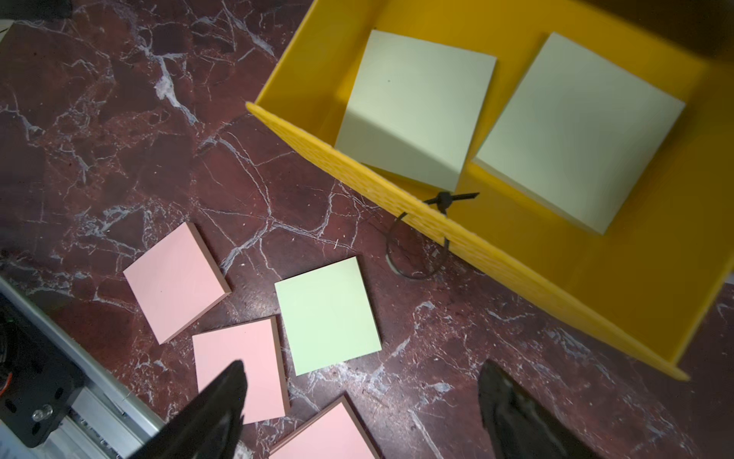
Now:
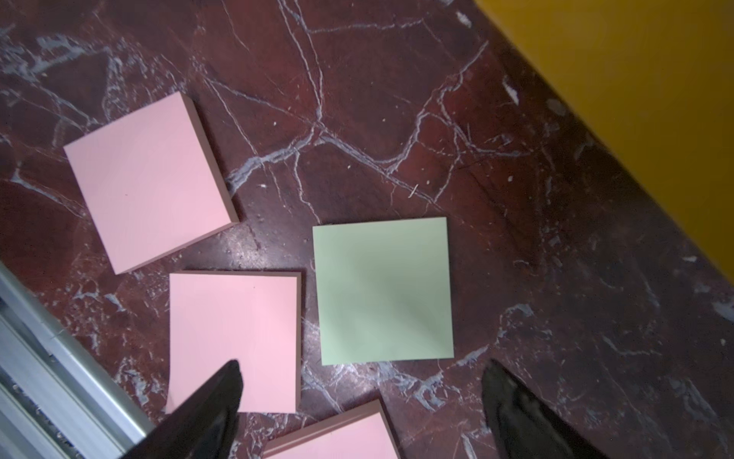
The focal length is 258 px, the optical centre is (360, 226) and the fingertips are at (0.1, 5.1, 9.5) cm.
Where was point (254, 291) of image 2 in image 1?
[245, 335]
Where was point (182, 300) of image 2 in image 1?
[202, 352]
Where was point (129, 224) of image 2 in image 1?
[164, 310]
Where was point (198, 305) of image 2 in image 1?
[213, 354]
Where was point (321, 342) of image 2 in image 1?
[293, 360]
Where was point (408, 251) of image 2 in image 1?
[337, 284]
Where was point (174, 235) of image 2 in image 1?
[191, 309]
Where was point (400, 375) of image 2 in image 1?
[354, 373]
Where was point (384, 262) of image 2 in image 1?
[324, 295]
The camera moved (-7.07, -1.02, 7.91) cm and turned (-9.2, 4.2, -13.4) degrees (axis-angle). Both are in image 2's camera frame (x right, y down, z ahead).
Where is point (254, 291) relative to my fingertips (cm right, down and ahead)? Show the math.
Same point in image 1: (245, 335)
Lens distortion: small
With the camera's turn undone = (245, 335) rotated by (9.2, -4.2, 13.4) degrees = (210, 262)
Parallax in x = 210 - 254 = -44 px
Pixels from centre = 210 - 360 = -150 px
Depth = (focal length · move right - pixels from centre · move ahead) / parallax = (258 · (-7.07) - (-150) · 7.91) / (-44) = (-1824.06 - (-1186.5)) / (-44) = -637.56 / (-44) = 14.5 cm
Right of the camera ≈ -6.0 cm
Down from the camera ≈ 3.4 cm
Offset = (right, down, depth) - fingertips = (-6.0, 3.4, 14.5) - (0.1, 5.1, 9.5) = (-6.1, -1.7, 5.0) cm
Between the fingers? no
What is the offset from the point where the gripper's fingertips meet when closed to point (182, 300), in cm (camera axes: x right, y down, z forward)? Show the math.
Same point in image 1: (202, 352)
Lens distortion: small, but non-square pixels can throw off triangulation
Depth by eye ≈ 15.2 cm
Right of the camera ≈ -10.5 cm
Down from the camera ≈ 4.1 cm
Offset = (right, down, depth) - fingertips = (-10.5, 4.1, 15.2) - (0.1, 5.1, 9.5) = (-10.6, -1.0, 5.7) cm
Between the fingers? no
